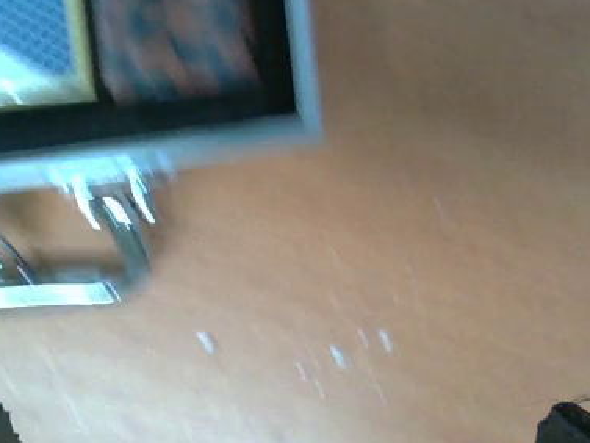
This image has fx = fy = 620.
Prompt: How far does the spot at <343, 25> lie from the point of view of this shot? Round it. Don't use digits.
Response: eighteen centimetres

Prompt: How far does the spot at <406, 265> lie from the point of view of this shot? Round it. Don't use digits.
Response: nineteen centimetres

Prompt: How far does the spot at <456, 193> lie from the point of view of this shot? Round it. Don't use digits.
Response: nineteen centimetres

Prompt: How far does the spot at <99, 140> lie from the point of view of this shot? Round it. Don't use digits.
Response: fifteen centimetres

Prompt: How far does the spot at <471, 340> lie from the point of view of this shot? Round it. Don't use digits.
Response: nineteen centimetres

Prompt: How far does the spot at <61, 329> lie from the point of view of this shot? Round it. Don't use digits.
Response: nineteen centimetres

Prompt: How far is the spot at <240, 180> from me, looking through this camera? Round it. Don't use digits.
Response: nineteen centimetres

